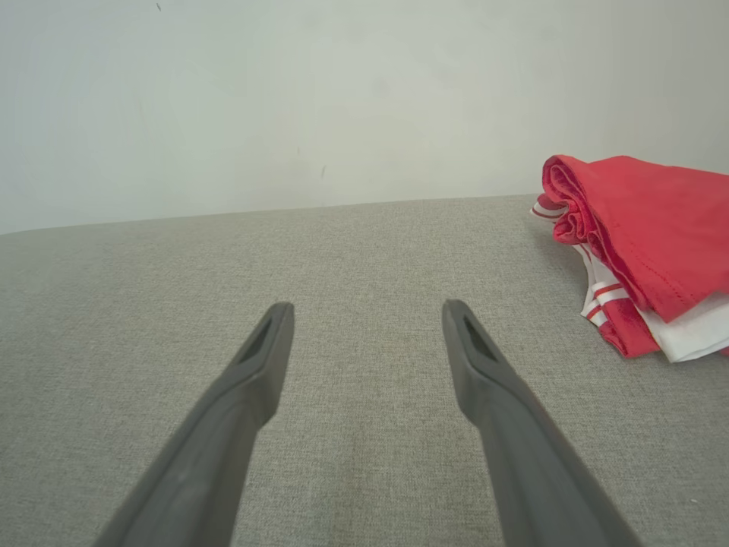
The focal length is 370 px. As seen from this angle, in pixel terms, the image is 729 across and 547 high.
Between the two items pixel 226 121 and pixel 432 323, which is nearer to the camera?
pixel 432 323

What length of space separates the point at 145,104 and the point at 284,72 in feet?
0.75

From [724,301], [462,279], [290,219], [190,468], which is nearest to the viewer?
[190,468]

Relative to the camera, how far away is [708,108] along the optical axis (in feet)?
1.65

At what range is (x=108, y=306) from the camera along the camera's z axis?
0.31 metres

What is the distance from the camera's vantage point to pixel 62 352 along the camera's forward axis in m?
0.27

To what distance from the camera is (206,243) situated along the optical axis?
1.292 feet

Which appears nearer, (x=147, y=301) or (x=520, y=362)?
(x=520, y=362)

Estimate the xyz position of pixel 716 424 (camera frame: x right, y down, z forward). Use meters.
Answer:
(0.175, 0.075, 0.167)

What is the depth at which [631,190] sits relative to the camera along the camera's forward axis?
24.7cm

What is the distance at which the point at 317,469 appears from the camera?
0.18 m

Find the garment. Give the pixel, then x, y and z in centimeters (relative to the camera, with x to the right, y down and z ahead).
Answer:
[700, 251], at (18.8, -1.3, 19.7)

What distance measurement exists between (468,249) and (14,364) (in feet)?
1.17

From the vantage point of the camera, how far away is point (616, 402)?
18.4 cm

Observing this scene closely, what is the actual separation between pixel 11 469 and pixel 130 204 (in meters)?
0.58

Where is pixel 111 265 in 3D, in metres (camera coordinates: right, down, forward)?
(-0.250, -0.008, 0.375)

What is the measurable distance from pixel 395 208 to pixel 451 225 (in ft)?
0.28

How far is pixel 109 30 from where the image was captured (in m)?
0.55
